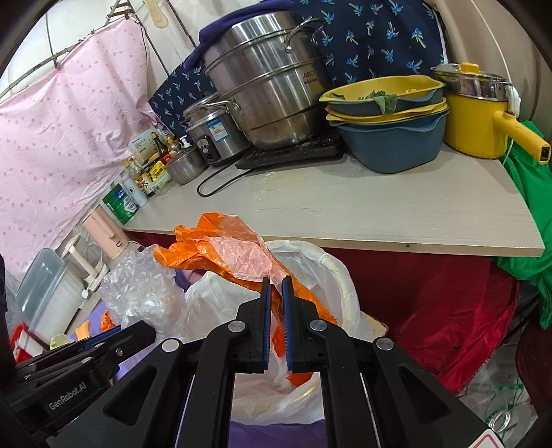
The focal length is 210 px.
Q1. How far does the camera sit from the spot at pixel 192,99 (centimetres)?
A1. 86.7 cm

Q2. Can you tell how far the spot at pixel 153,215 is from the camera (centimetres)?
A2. 72.2 cm

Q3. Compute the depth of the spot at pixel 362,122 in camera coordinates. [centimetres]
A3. 25.9 cm

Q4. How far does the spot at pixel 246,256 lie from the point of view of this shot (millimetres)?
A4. 127 mm

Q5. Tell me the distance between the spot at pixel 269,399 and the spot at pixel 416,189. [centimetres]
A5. 33.2 cm

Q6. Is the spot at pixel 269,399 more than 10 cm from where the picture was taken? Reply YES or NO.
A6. YES

